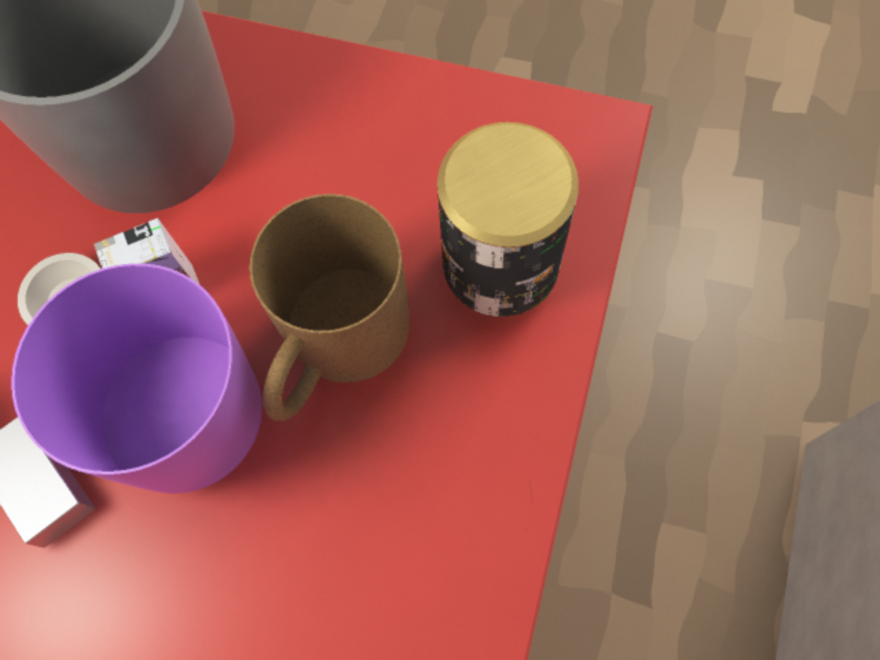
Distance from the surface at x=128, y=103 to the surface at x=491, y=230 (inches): 8.1 inches
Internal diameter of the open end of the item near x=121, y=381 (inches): 4.3 inches
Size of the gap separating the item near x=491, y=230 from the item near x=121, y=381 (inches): 4.9 inches
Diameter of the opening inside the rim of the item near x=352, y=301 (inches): 3.0 inches
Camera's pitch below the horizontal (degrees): 70 degrees
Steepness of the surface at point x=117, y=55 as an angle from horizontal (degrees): 84 degrees
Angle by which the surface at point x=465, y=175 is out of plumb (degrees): 90 degrees
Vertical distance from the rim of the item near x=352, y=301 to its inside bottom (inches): 3.7 inches
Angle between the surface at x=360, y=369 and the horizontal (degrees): 88 degrees
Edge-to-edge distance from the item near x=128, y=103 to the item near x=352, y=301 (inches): 3.7 inches
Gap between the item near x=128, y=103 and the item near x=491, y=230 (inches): 6.1 inches
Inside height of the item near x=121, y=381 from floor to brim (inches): 3.8 inches
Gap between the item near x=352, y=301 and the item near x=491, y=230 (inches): 1.1 inches
